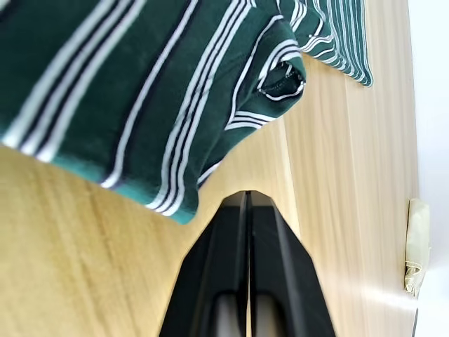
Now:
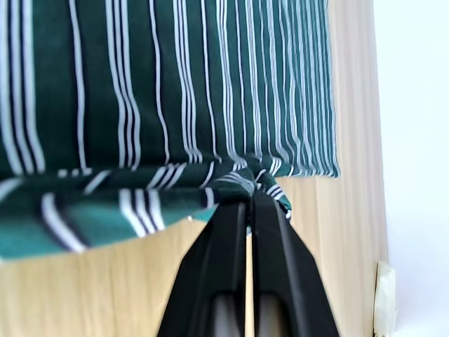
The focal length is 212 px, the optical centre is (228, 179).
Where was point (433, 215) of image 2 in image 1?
out of view
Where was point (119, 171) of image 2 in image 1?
moved
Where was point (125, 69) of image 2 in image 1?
out of view
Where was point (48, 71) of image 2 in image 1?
out of view
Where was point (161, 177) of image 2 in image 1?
moved
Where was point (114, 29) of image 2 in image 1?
out of view
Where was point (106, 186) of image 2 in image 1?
moved
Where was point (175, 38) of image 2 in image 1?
out of view
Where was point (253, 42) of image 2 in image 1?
out of view
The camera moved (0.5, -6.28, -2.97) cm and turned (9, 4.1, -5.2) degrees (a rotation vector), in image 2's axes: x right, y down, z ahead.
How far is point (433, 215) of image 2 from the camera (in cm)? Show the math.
In image 1: out of view, so can't triangulate
Depth by eye: about 59.1 cm
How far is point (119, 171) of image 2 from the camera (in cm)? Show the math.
In image 1: it moved, so can't triangulate
Depth by eye: about 11.1 cm
